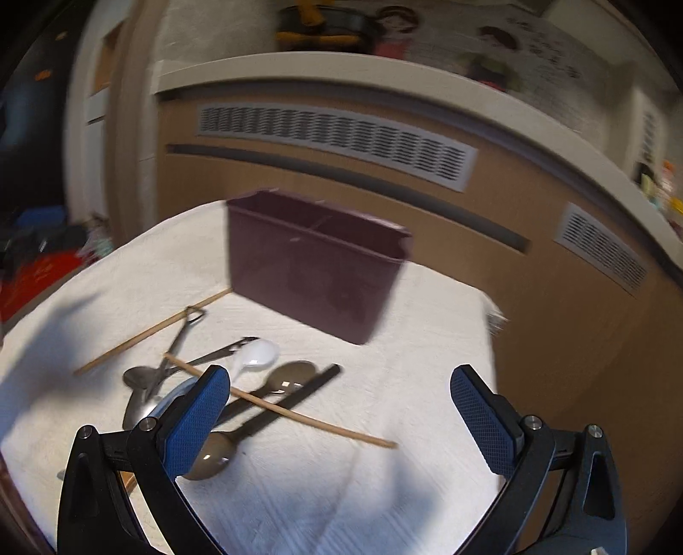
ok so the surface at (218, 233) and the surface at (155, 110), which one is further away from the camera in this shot My answer is the surface at (155, 110).
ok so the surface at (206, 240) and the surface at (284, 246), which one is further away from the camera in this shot My answer is the surface at (206, 240).
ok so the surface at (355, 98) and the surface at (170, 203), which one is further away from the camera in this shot My answer is the surface at (170, 203).
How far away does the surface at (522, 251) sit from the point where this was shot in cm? 38.4 centimetres, roughly.
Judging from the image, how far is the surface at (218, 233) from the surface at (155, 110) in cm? roughly 52.4 centimetres
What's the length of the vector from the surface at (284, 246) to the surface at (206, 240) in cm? About 21.4 centimetres.
